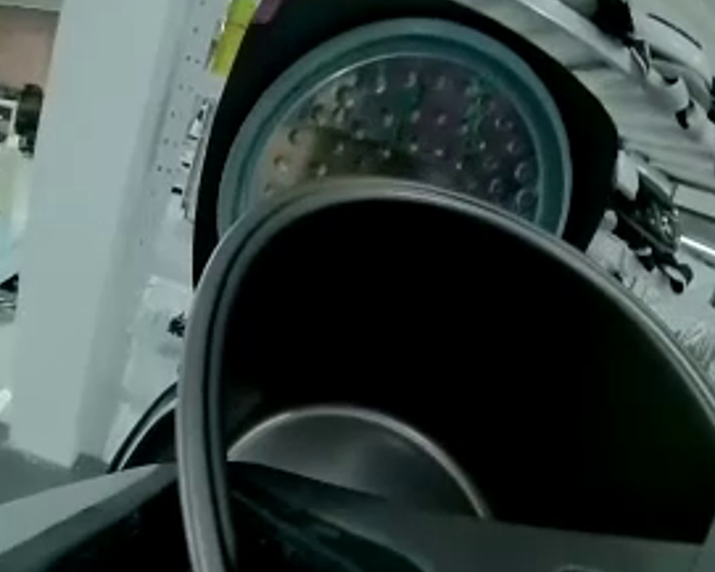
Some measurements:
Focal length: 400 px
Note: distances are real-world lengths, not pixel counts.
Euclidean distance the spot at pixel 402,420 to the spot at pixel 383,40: 0.19 meters
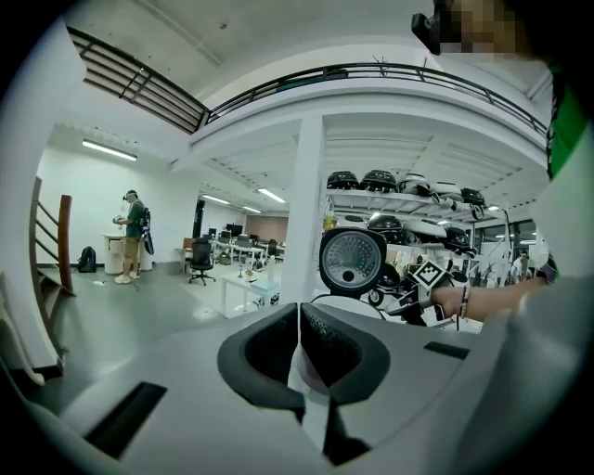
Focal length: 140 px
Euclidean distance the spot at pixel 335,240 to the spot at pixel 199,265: 3.79 meters
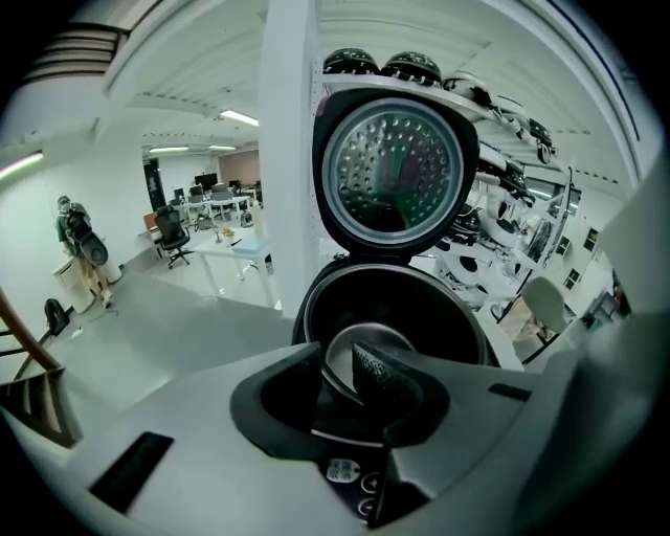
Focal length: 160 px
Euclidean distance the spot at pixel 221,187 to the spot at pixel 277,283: 4.63 meters
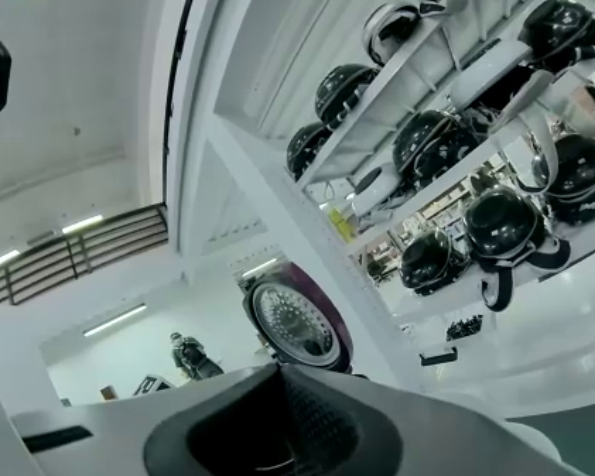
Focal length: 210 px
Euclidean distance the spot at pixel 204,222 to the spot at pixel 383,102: 2.33 meters
